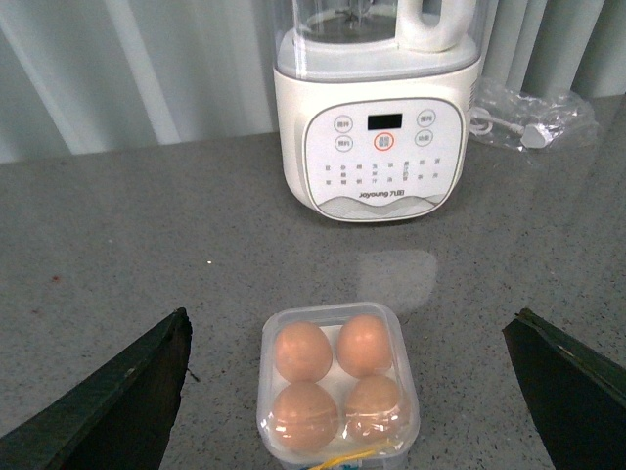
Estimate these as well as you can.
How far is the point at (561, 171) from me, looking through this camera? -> Around 50.6 cm.
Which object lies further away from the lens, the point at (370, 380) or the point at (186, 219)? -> The point at (186, 219).
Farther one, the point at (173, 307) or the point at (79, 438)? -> The point at (173, 307).
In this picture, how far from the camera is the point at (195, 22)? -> Around 53.3 cm.
